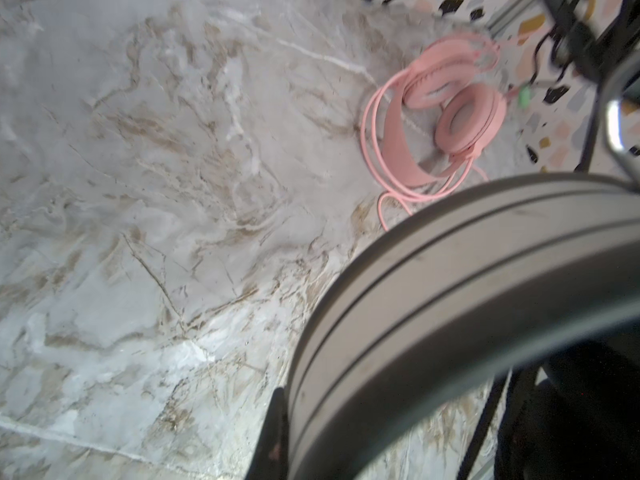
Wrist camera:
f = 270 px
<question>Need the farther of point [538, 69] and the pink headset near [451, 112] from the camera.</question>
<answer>point [538, 69]</answer>
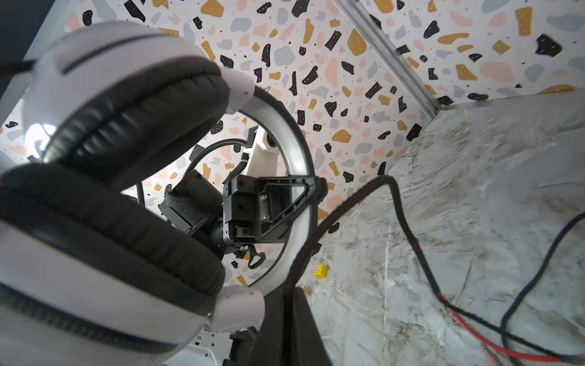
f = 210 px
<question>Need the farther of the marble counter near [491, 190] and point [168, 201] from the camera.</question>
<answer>marble counter near [491, 190]</answer>
